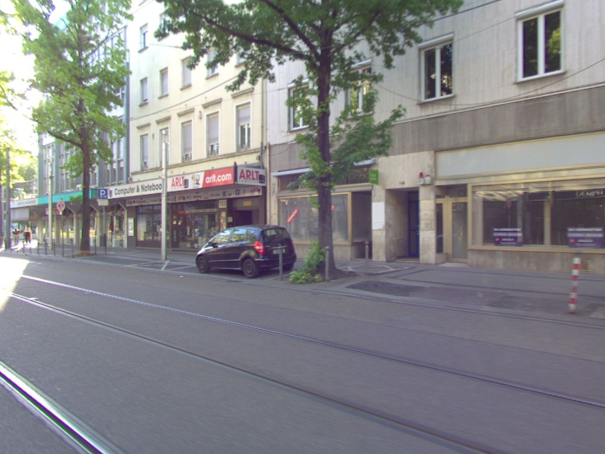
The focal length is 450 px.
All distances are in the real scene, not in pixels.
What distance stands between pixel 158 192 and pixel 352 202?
11.8 m

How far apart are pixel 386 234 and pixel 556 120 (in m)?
6.50

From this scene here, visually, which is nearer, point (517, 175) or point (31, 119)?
point (517, 175)

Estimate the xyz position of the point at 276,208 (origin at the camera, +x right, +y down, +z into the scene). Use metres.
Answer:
(-1.15, -0.81, 20.33)

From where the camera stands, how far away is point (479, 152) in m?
13.8

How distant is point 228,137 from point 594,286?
1744 centimetres

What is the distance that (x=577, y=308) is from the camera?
8.26m

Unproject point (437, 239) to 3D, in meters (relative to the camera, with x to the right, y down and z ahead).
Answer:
(4.53, 0.42, 14.87)

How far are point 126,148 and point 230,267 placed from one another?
2009 cm

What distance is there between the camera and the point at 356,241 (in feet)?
58.5

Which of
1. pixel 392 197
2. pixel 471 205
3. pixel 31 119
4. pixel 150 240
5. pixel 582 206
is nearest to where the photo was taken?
pixel 471 205

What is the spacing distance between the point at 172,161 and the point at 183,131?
1884 millimetres

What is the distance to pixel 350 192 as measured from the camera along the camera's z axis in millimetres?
17361

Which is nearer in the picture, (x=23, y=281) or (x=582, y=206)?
(x=23, y=281)

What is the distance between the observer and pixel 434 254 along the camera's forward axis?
1485 cm

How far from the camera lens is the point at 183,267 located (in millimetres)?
18870

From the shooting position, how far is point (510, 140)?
42.9ft

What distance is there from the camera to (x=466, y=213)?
1672 centimetres

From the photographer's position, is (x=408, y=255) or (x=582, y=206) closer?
(x=408, y=255)

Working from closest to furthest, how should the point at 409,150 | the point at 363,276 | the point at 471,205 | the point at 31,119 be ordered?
the point at 363,276, the point at 471,205, the point at 409,150, the point at 31,119

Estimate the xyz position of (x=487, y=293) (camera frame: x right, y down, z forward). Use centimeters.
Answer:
(426, 149, 1021)

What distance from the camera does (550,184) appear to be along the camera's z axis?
12.4 meters

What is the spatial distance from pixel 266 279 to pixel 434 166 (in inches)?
262
